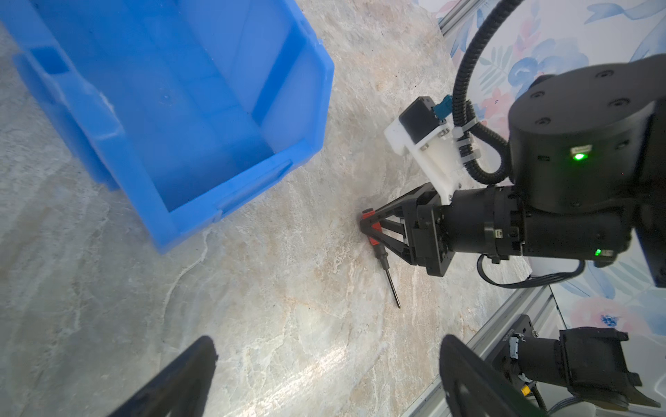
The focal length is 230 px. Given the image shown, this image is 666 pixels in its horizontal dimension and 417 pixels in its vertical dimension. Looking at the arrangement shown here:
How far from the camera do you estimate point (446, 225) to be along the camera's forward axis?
21.4 centimetres

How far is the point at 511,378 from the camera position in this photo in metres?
0.36

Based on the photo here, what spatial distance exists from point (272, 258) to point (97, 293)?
0.397 ft

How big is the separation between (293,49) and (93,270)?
0.661 ft

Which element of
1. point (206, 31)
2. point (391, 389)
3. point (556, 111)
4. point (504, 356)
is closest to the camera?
point (556, 111)

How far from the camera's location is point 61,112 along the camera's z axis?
9.0 cm

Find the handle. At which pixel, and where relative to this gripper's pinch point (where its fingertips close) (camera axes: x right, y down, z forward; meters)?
(375, 227), offset (0.057, -0.034, 0.185)

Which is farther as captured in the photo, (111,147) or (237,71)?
(237,71)

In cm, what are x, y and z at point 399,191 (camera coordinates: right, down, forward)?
(10.9, -2.9, 35.7)

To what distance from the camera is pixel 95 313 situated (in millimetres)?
151

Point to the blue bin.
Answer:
[169,213]

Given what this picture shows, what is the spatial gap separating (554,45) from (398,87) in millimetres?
439

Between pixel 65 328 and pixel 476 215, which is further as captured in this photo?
pixel 476 215

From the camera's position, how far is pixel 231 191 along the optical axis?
0.16m

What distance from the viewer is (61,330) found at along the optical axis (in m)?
0.14

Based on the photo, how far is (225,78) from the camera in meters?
0.24

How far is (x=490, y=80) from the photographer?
0.66 metres

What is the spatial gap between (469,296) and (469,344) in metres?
0.07

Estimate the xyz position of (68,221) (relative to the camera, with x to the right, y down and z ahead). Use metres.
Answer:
(-0.173, 0.005, 0.156)
